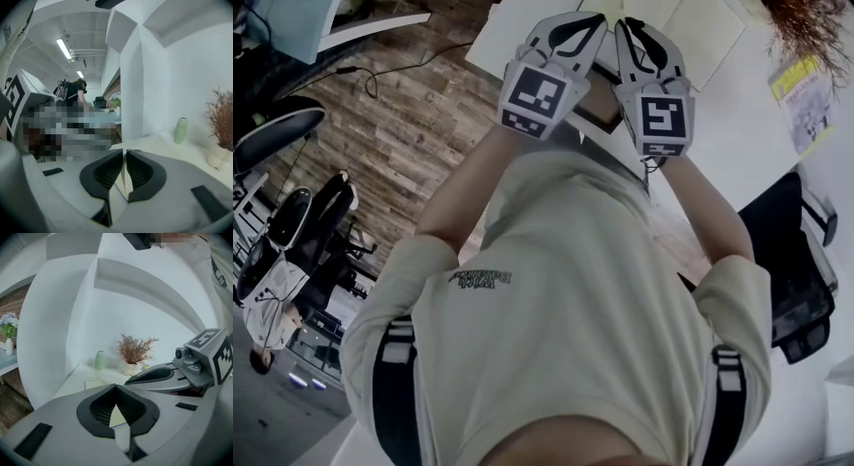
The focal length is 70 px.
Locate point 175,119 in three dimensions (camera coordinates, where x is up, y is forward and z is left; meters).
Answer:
(-0.018, 0.316, -0.337)

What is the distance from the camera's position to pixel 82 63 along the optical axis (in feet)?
8.186

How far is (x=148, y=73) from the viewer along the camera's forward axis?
0.944ft

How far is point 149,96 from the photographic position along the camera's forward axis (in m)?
0.317

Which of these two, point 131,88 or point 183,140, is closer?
point 183,140

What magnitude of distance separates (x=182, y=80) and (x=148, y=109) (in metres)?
0.249

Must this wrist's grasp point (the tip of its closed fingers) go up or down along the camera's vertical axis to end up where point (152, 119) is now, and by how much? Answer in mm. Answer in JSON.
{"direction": "up", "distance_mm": 35}

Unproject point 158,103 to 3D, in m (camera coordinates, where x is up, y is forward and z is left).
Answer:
(0.071, 0.338, -0.231)

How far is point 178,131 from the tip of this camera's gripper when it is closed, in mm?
294

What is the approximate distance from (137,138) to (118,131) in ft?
4.456

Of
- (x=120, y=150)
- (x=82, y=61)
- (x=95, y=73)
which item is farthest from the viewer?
(x=95, y=73)

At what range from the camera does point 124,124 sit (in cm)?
66.0

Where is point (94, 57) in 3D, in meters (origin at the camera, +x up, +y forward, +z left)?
(2.419, 2.291, 0.956)

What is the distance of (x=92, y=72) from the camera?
3.719 m

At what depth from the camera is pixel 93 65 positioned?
115.33 inches

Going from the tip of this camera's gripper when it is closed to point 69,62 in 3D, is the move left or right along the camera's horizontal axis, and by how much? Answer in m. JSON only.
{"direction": "left", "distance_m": 2.049}

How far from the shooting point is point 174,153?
0.195 meters

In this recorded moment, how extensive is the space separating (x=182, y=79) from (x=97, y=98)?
2640 millimetres

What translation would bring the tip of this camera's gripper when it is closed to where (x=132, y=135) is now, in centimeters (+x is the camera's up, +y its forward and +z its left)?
(-9.3, 39.5, -11.2)

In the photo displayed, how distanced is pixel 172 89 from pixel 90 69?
4.282 meters

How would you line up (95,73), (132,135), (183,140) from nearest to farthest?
(183,140) < (132,135) < (95,73)

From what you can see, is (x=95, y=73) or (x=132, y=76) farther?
(x=95, y=73)

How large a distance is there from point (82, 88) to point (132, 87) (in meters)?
0.932

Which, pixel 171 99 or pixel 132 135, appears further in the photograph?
pixel 132 135

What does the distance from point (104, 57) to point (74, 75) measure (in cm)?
297.1

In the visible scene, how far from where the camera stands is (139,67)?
1.015 feet

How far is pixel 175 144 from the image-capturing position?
0.791 ft
